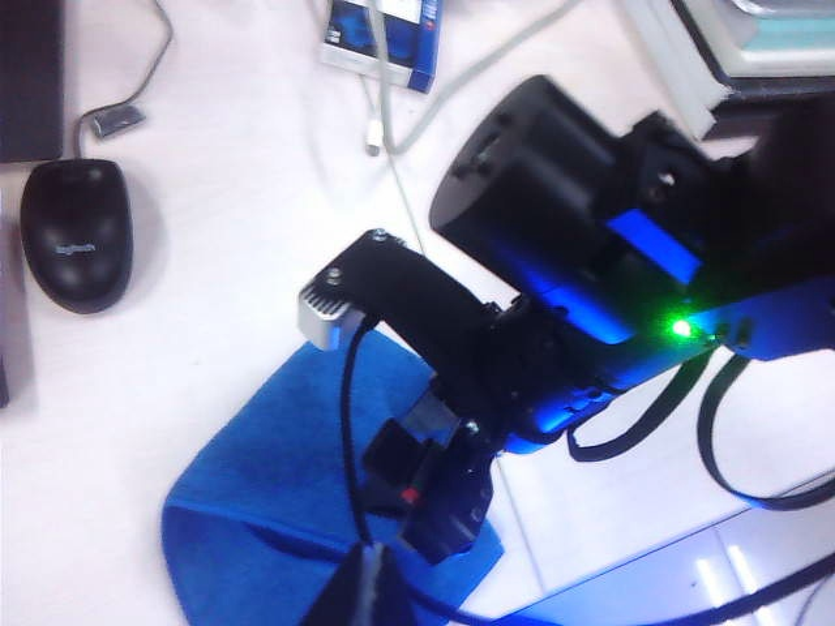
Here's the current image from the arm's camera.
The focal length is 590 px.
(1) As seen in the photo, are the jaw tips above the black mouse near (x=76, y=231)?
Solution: No.
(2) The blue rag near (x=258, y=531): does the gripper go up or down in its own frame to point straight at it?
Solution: In the gripper frame, the vertical direction toward the blue rag near (x=258, y=531) is down.
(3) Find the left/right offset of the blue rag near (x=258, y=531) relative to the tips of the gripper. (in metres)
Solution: Best guess: 0.092 metres to the left.
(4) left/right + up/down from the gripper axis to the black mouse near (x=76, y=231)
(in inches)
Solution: It's 8.2 inches to the left and 2.1 inches down.
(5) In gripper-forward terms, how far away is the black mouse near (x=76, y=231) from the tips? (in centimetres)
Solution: Estimated 27.7 centimetres.
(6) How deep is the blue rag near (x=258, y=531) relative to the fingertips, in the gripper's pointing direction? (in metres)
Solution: The blue rag near (x=258, y=531): 0.177 metres.
